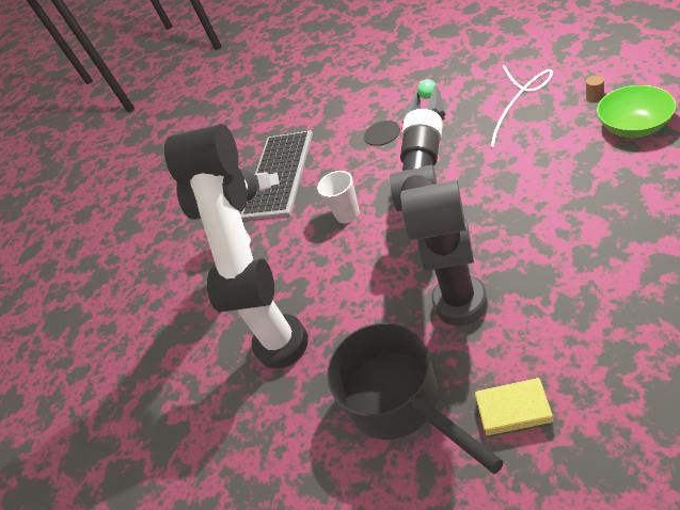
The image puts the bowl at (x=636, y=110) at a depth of 1.3 metres.
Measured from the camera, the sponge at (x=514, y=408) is 0.9 metres away.
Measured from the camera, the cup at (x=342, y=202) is 1.3 metres away.
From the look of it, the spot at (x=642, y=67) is 1.4 metres from the camera.
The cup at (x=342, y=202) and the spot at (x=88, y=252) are 0.7 metres apart.
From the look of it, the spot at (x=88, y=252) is 1.6 metres from the camera.
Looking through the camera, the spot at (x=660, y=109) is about 1.2 metres away.
